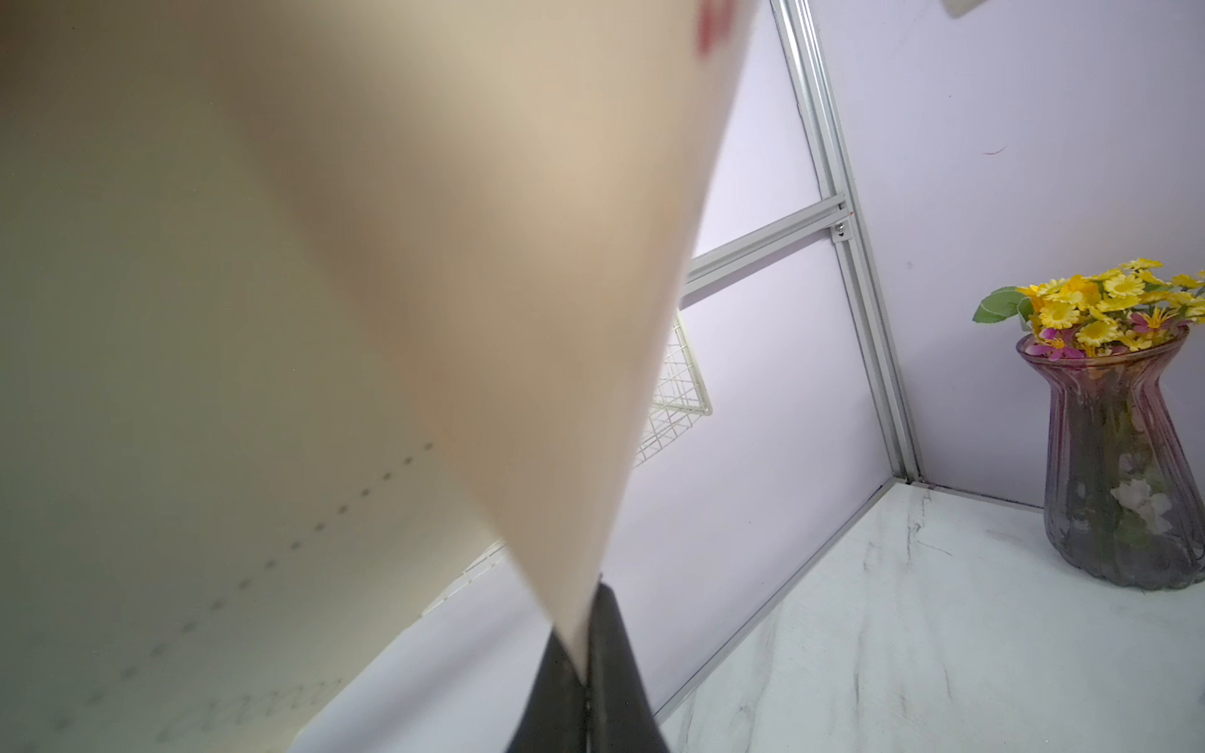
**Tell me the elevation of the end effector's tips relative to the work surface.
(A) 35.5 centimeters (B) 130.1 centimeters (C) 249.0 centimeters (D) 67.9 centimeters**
(A) 35.5 centimeters

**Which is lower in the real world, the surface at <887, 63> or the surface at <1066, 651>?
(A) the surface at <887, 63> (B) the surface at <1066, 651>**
(B) the surface at <1066, 651>

